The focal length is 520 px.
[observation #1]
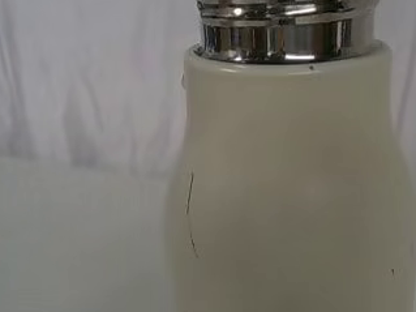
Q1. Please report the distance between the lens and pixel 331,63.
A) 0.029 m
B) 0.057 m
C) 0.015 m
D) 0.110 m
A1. D

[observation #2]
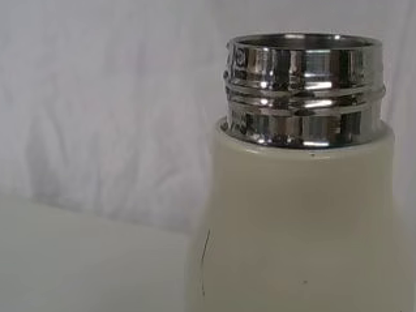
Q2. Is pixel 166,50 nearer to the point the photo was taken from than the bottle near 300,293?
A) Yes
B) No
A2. B

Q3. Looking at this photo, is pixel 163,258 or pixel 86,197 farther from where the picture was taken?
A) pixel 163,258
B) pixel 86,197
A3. B

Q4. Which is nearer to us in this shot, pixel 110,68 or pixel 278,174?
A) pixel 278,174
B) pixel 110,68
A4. A

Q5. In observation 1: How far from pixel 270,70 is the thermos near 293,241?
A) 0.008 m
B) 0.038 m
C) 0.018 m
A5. B

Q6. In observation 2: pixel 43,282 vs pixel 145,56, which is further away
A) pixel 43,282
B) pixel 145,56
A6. B

